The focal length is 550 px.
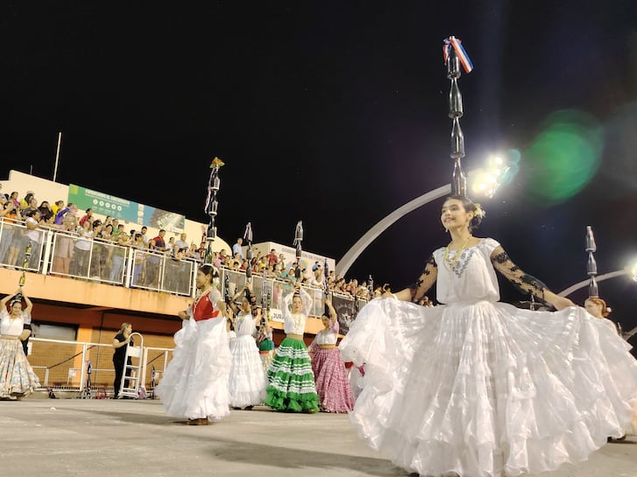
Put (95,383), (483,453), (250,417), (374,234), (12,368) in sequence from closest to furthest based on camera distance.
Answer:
(483,453) → (250,417) → (12,368) → (95,383) → (374,234)

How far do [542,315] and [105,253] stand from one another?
47.3 ft

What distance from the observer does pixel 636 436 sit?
836 cm

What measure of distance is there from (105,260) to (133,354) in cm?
313

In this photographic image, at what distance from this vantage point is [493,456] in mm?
3700

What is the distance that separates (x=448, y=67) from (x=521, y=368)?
337 centimetres

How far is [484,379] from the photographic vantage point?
154 inches

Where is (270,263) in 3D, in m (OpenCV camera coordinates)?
(-1.88, 0.99, 21.37)

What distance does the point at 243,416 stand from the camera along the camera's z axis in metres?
9.07

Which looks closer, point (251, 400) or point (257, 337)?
point (251, 400)

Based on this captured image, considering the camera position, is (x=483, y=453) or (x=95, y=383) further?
(x=95, y=383)

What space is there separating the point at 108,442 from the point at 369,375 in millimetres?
2402

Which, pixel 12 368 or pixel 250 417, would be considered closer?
pixel 250 417

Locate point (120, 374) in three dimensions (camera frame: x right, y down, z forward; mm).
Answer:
(-5373, 3687, 14830)

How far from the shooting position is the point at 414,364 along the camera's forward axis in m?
4.31

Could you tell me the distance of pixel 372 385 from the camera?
14.2 feet

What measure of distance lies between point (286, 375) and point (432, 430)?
26.0 ft

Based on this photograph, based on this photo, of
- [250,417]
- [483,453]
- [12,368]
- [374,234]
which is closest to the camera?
[483,453]

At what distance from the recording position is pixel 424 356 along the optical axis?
4.33 m

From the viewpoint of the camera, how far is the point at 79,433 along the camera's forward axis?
534 centimetres

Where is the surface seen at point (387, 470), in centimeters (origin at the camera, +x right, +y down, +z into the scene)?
(52, 174, 410)

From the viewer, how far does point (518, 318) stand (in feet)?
14.2

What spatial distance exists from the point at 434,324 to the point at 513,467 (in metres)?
1.30
